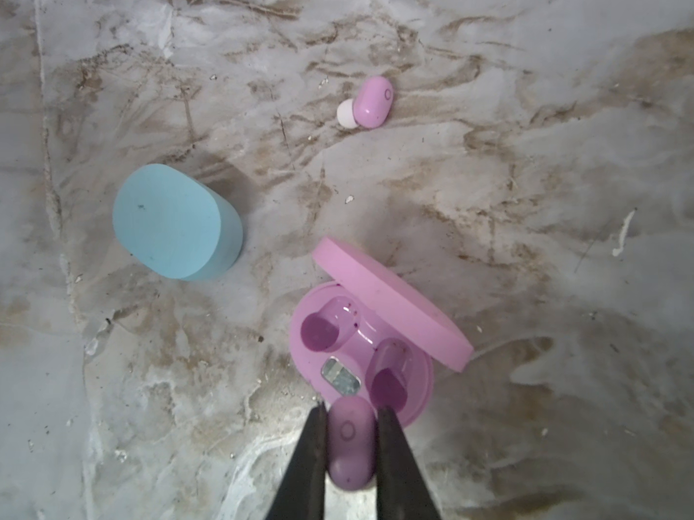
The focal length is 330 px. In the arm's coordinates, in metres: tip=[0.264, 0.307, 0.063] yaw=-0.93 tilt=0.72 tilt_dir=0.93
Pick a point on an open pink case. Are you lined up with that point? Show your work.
Open pink case: pixel (355, 348)
Where the gripper would land, going straight down: (348, 425)
Error right in the image ≈ -0.004 m
Error up in the image ≈ 0.017 m
Image right, in the arm's axes = (cos(yaw), sin(yaw)) = (cos(-0.93), sin(-0.93)) = (0.598, -0.802)
Image up, in the arm's axes = (-sin(yaw), cos(yaw)) = (0.802, 0.598)
Move = error right × image right + error up × image up = -0.004 × (0.598, -0.802) + 0.017 × (0.802, 0.598) = (0.011, 0.013) m
New position = tip + move = (0.264, 0.307) + (0.011, 0.013) = (0.275, 0.320) m
Length of the move = √(0.011² + 0.013²) = 0.017 m
Lined up (within 0.02 m)? 0.017 < 0.02, so yes
